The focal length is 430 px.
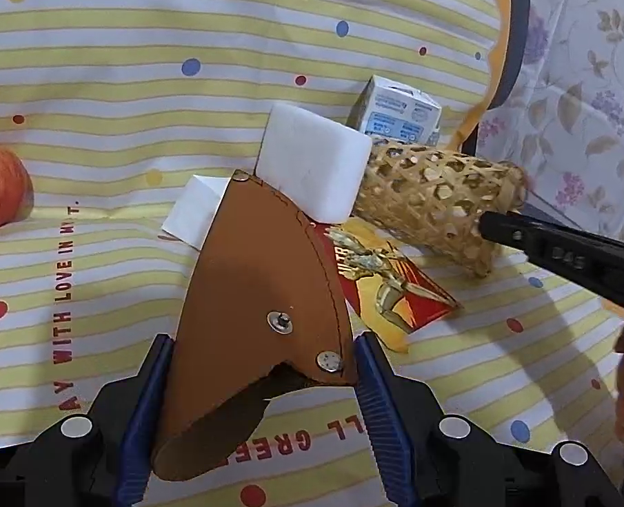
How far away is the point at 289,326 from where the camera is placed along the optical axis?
0.113 metres

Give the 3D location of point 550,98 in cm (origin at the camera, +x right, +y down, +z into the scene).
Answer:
(40.6, -25.0, 59.7)

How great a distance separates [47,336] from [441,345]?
0.721ft

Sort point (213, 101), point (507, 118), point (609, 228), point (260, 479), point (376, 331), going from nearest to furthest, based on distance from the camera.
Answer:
point (260, 479) → point (376, 331) → point (213, 101) → point (609, 228) → point (507, 118)

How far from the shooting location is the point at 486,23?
1.288 ft

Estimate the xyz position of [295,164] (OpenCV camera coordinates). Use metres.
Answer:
(-0.012, -0.068, 0.323)

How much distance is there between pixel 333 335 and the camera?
0.385ft

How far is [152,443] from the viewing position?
0.267ft

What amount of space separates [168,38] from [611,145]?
63.9 centimetres

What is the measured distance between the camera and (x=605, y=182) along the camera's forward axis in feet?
1.828

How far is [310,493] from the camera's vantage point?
15.0 centimetres

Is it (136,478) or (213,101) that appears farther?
(213,101)

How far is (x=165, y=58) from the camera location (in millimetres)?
270

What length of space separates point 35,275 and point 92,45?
15.9 centimetres

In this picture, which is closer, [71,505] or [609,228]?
[71,505]

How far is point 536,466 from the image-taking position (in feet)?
0.234

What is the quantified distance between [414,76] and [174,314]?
0.332 metres

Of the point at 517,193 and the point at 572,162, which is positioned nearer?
the point at 517,193

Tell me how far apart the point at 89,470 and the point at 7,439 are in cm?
11.6

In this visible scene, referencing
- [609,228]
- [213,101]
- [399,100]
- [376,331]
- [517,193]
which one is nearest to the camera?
[376,331]

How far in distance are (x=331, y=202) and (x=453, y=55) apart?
0.240 m

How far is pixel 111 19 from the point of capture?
0.231m

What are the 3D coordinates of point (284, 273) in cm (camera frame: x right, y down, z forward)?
(-0.8, 0.6, 13.0)
